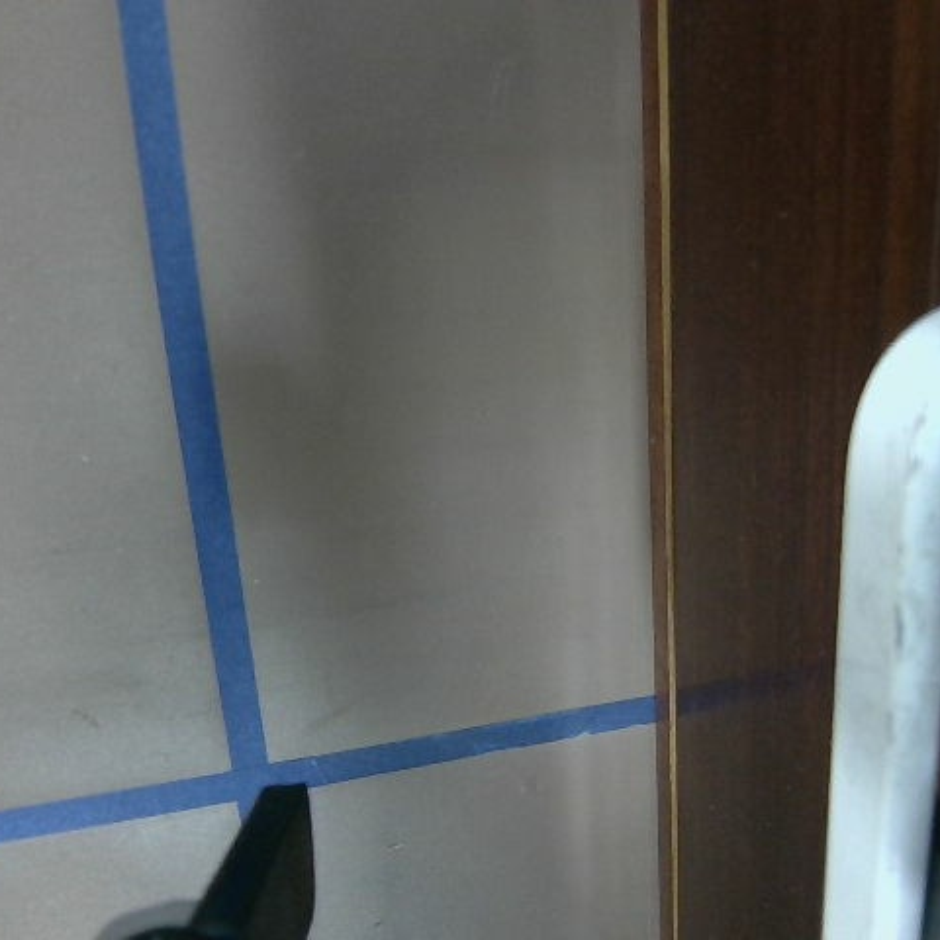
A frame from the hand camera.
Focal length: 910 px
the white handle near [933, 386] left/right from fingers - 35 mm to the right
